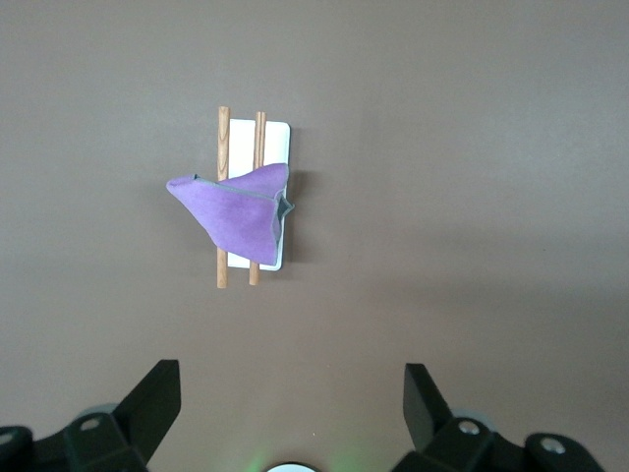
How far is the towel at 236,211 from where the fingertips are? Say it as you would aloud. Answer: three hundred sixty-three millimetres
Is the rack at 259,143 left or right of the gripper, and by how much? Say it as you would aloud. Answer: sixty-eight millimetres to the left
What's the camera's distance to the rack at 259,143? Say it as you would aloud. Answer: five hundred sixteen millimetres
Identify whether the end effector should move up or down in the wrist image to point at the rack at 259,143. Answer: up
